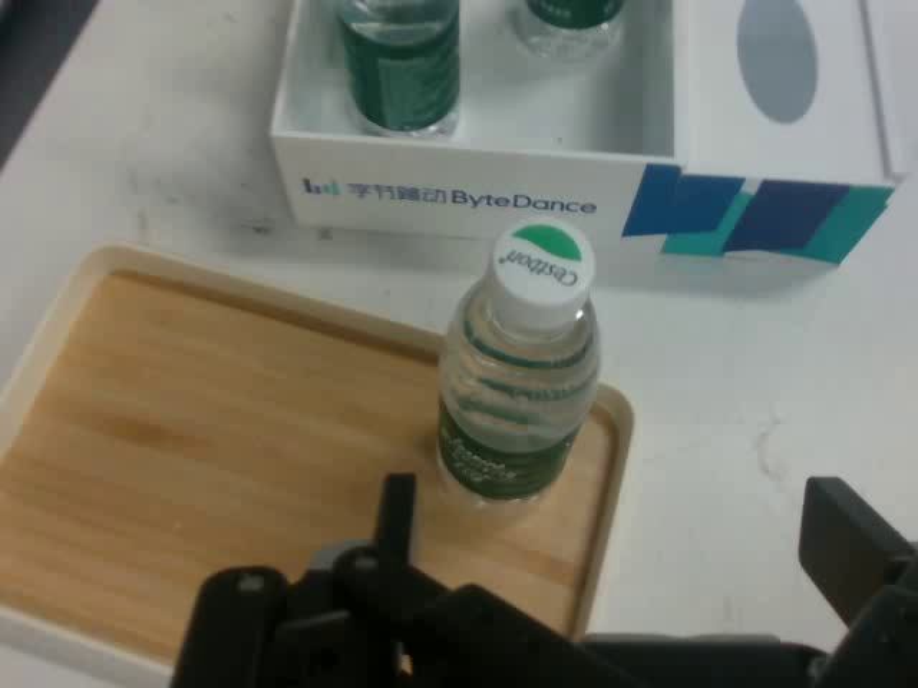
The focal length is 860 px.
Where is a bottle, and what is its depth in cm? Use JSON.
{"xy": [517, 380], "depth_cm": 30.1}
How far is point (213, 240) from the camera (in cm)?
47.8
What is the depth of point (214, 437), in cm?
42.9
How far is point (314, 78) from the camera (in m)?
0.490
